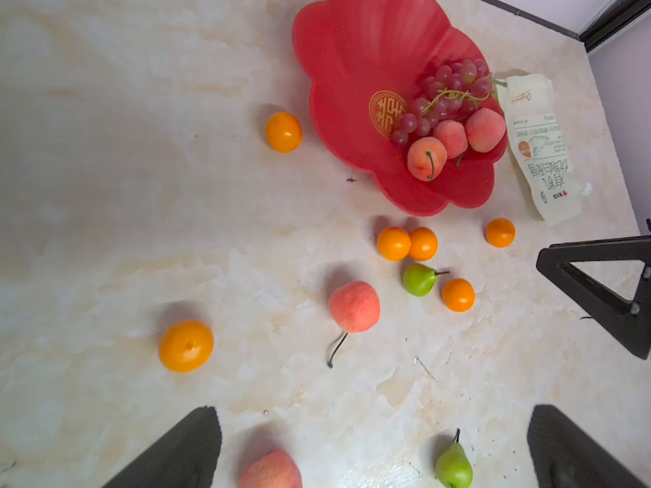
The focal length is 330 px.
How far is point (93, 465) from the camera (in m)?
0.20
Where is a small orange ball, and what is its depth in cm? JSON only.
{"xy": [185, 349], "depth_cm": 21.3}
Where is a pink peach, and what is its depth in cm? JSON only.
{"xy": [485, 126], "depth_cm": 35.7}
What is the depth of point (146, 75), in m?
0.27
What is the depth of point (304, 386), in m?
0.27
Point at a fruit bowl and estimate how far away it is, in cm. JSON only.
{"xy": [371, 36], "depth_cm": 36.7}
